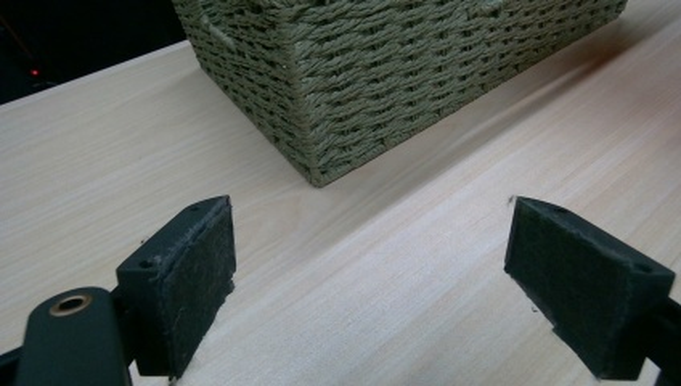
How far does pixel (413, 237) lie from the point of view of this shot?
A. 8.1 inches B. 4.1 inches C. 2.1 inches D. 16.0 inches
A.

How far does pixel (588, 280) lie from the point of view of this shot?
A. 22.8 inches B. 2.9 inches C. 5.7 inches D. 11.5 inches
B.

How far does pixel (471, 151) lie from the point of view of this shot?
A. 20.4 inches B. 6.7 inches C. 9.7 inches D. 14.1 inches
C.

